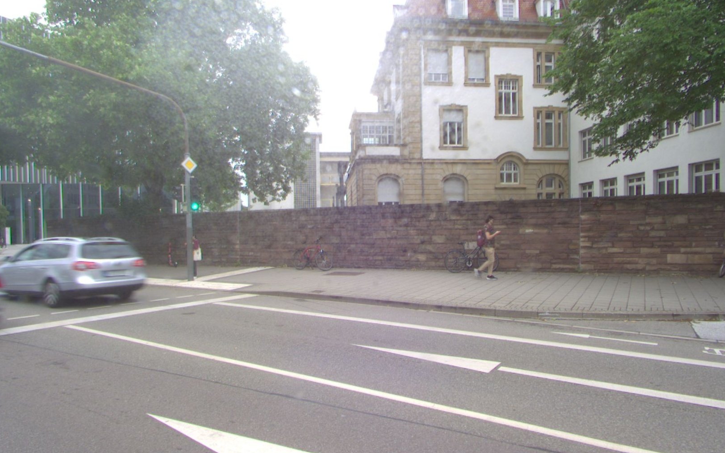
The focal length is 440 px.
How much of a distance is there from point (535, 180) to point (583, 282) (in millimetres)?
21183

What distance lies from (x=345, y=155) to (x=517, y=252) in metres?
47.6

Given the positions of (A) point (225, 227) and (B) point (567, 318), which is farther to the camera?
(A) point (225, 227)

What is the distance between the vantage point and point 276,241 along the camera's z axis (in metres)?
18.0

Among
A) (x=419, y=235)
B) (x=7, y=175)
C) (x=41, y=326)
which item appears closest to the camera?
(x=41, y=326)

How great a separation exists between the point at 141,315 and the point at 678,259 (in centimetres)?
1395

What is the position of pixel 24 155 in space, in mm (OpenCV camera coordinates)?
(-14580, -2931, 19158)

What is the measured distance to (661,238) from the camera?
500 inches

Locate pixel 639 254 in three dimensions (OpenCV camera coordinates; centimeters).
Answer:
(815, 80, 1292)

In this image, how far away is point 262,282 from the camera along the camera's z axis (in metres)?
13.7

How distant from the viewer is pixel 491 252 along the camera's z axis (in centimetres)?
1251

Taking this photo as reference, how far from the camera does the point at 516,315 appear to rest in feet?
27.6

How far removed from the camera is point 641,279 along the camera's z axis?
11976mm

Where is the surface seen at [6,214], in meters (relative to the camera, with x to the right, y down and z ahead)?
(-33.72, -1.08, 42.07)

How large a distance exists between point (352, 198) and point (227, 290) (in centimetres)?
2670

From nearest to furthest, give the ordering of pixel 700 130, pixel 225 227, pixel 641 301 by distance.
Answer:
1. pixel 641 301
2. pixel 225 227
3. pixel 700 130

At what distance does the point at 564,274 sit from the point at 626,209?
256 centimetres

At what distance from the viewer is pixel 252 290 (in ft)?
39.7

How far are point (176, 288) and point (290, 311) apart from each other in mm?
5979

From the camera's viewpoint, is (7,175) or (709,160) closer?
(709,160)

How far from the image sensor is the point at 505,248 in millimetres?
14329

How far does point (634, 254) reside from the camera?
13.0 meters
